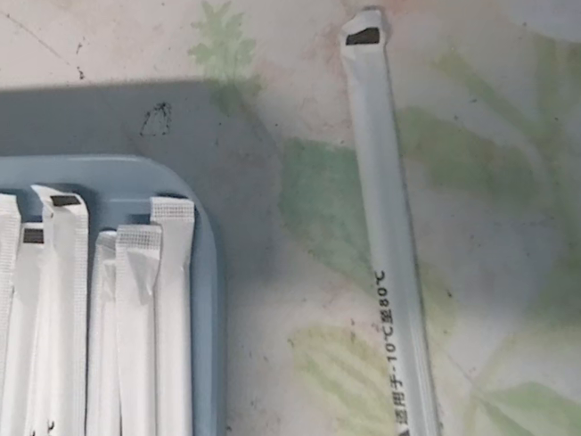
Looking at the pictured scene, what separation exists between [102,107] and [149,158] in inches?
0.98

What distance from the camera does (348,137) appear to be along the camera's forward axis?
196 millimetres

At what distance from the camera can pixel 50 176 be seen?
7.28 inches

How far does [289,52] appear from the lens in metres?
0.197

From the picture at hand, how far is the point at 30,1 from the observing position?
0.206 meters

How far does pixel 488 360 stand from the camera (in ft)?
0.634

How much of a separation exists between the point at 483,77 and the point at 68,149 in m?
0.138

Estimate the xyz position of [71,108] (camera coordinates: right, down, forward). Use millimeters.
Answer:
(-79, -37, 205)

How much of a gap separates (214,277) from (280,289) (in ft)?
0.070

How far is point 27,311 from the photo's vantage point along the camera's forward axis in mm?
196

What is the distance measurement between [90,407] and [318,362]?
7.5cm

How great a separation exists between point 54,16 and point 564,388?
197 millimetres

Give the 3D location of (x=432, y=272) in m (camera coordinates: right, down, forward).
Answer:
(0.041, 0.014, 0.194)

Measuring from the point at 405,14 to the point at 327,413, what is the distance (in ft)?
0.388

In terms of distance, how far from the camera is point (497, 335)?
0.632 feet

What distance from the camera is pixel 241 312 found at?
0.655ft

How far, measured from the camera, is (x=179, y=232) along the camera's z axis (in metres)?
0.194

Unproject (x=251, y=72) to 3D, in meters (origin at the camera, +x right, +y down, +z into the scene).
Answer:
(-0.014, -0.046, 0.199)
